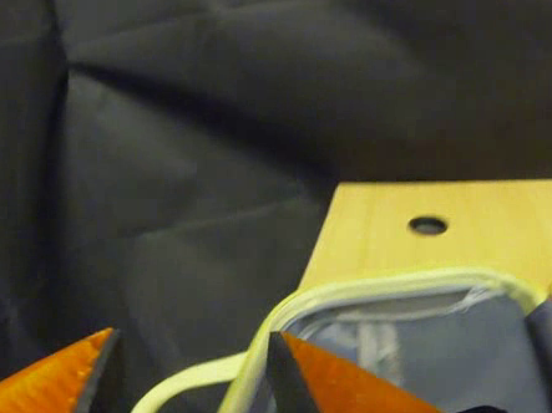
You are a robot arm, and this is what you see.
Which one is less deep in the scene, point x=364, y=14 or point x=209, y=188? Reply in plain English. Point x=364, y=14 is in front.
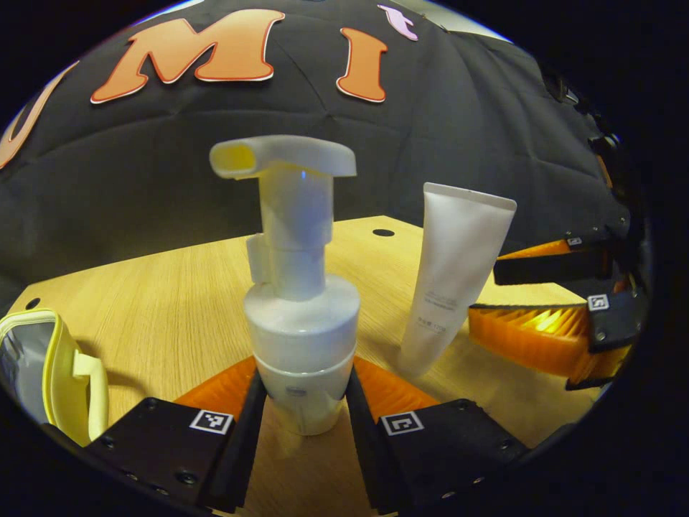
Which one is less deep in the scene, point x=387, y=306 or point x=360, y=390? Reply in plain English. Point x=360, y=390 is in front.
